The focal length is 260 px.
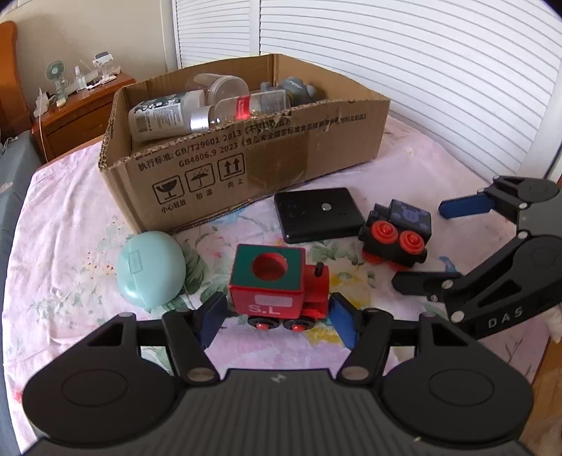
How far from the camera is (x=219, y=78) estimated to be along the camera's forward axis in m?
0.266

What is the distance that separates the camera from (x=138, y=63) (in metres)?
1.014

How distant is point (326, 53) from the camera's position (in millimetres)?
498

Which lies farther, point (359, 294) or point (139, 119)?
point (139, 119)

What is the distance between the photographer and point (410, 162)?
0.269 metres

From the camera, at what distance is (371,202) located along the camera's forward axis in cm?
22.6

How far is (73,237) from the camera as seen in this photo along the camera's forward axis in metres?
0.193

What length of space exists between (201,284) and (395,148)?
266 millimetres

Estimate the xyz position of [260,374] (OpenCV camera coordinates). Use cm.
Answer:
(-0.5, 3.5, 6.0)

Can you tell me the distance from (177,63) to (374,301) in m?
1.508

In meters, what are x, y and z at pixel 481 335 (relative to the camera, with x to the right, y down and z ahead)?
(0.100, 0.049, 0.093)

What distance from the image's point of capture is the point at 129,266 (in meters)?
0.152

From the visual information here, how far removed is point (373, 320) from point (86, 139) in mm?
1134

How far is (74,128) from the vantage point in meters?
0.715

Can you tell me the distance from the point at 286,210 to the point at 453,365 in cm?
16.5

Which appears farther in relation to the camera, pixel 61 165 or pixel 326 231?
pixel 61 165

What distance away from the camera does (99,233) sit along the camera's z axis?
0.197m

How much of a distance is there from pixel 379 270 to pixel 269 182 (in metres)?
0.110

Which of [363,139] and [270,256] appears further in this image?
[363,139]

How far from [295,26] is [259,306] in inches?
26.76

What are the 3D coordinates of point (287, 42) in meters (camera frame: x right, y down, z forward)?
(0.024, -0.511, 0.554)

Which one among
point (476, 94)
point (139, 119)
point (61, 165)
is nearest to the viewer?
point (139, 119)

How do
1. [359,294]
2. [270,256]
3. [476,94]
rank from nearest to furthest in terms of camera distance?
1. [270,256]
2. [359,294]
3. [476,94]
